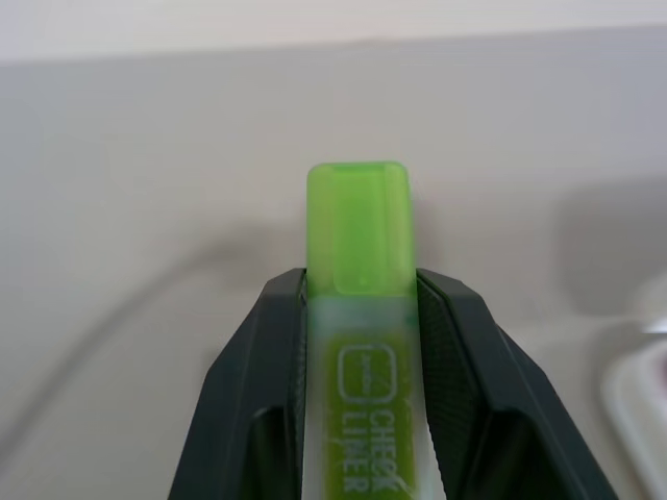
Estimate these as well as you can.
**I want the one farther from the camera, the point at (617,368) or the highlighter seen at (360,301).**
The point at (617,368).

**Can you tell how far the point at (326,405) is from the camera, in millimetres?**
Approximately 81 millimetres.

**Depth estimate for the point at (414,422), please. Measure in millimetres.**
Approximately 79 millimetres.

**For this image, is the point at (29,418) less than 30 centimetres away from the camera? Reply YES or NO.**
YES.

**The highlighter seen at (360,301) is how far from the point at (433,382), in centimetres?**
Approximately 2.2 centimetres.

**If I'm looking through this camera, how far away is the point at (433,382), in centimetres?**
Approximately 7.7 centimetres.

